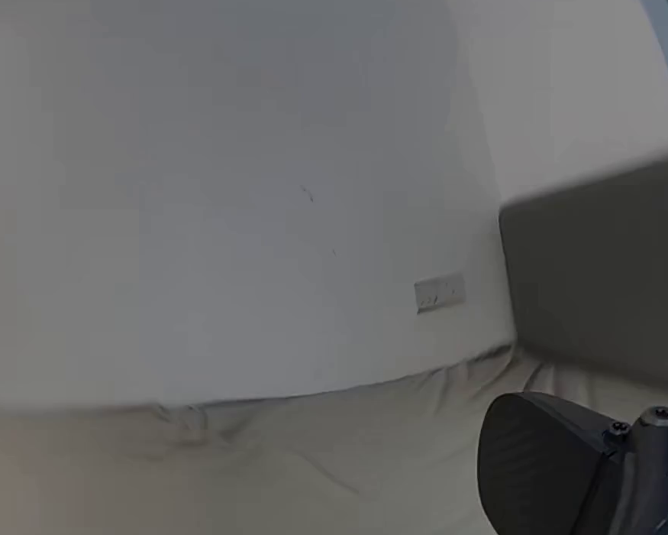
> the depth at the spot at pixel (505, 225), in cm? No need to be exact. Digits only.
141
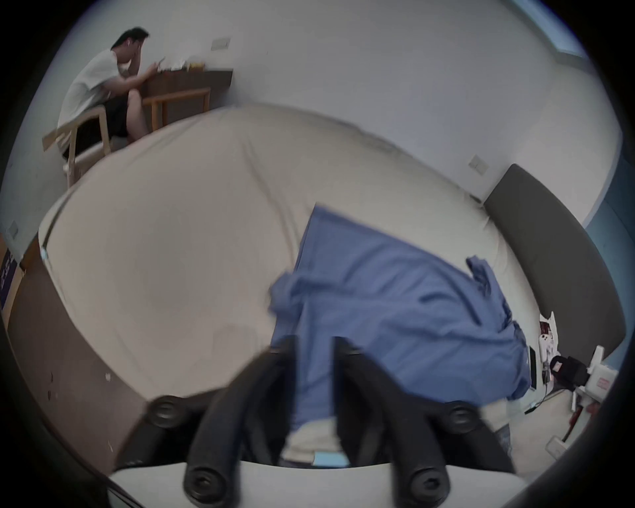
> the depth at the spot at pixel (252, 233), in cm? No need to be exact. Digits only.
28
